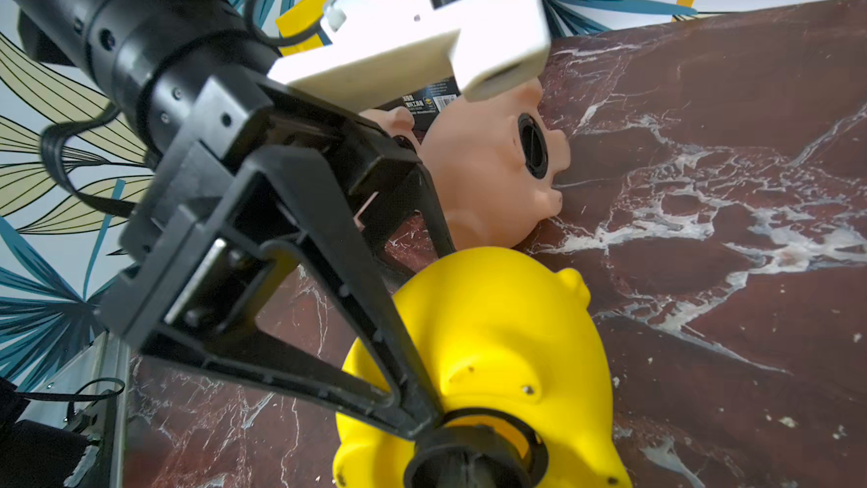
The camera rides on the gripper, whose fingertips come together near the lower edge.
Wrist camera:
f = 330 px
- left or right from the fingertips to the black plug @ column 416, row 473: left
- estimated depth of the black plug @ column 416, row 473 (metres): 0.092
